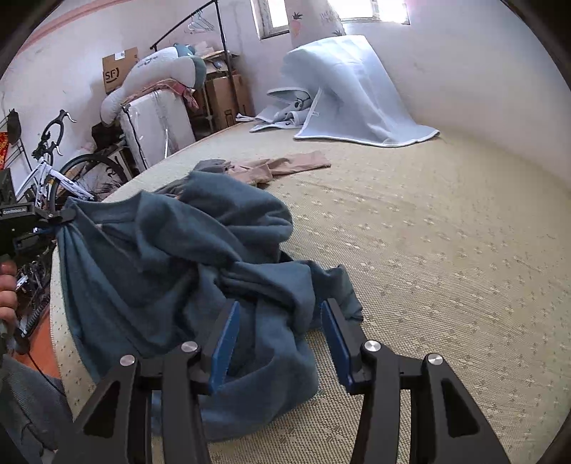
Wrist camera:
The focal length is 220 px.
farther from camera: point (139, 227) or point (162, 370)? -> Point (139, 227).
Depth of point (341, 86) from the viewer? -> Roughly 61.5 cm.
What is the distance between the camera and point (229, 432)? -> Roughly 12.1 cm.
